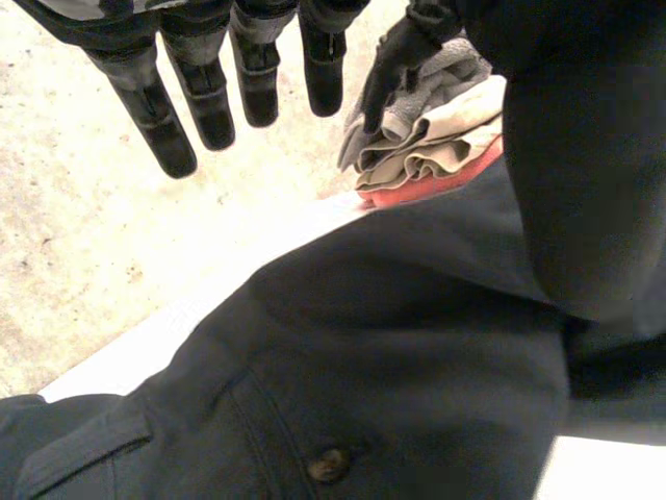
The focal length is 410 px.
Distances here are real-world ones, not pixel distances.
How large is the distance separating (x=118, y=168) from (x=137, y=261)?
0.15m

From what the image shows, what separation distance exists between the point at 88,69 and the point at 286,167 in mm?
389

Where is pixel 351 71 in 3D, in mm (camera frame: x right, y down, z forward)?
(45, -480, 1073)

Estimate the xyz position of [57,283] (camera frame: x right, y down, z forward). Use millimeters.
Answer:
(-378, 41, 554)

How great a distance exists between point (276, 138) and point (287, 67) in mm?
180

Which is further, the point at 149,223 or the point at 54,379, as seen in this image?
the point at 149,223

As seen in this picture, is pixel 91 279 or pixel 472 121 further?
pixel 91 279

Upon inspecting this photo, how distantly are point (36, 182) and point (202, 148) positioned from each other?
0.27 meters

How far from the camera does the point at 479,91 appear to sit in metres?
0.50

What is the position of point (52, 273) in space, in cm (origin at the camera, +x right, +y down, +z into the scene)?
(-38.3, 2.7, 55.1)

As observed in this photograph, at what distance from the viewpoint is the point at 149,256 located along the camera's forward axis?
64.7 centimetres

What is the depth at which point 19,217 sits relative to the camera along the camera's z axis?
0.53m

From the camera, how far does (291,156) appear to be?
0.89 m

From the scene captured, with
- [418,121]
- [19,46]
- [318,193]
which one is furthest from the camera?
[318,193]

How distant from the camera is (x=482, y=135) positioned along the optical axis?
18.92 inches

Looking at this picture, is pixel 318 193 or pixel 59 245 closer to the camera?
pixel 59 245

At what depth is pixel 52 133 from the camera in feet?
1.86

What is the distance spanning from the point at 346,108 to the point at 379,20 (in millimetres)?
362

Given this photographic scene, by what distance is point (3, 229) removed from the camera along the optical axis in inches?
20.39

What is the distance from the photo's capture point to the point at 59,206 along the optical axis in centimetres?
56.5

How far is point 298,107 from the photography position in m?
0.92

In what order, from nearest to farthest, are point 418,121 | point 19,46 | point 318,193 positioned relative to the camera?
1. point 418,121
2. point 19,46
3. point 318,193

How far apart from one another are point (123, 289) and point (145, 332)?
0.10 metres
